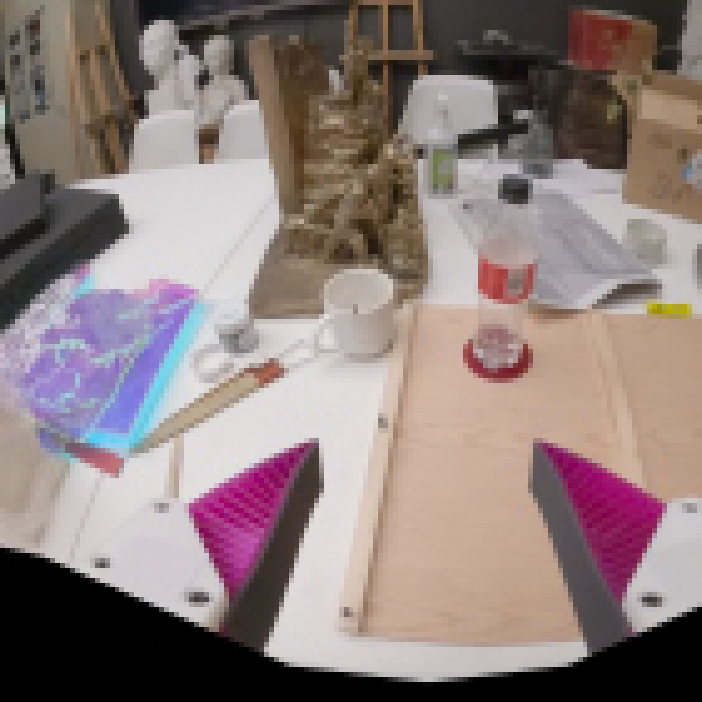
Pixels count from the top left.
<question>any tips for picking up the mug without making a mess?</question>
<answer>keep it upright and grip it gently by the handle or around the sides, in case there's something in it.</answer>
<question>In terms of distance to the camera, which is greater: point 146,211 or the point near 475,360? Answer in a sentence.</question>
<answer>Between point 146,211 and the point near 475,360, the object deeper in the scene is point 146,211.</answer>
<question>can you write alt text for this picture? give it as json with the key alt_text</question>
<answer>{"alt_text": "a gripper with two pink-lined fingers reaching over a cluttered white table in an art studio, with a sculpture, a mug, a bottle and a wooden board"}</answer>
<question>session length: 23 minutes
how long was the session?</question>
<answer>23 minutes</answer>
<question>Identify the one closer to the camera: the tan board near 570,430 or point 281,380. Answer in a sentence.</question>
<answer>Of the tan board near 570,430 and point 281,380, nearest the camera position is the tan board near 570,430.</answer>
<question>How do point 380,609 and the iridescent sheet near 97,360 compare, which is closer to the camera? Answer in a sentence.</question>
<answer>Checking point 380,609 against the iridescent sheet near 97,360, the one with less depth is point 380,609.</answer>
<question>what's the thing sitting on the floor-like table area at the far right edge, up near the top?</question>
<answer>it's a brown cardboard box.</answer>
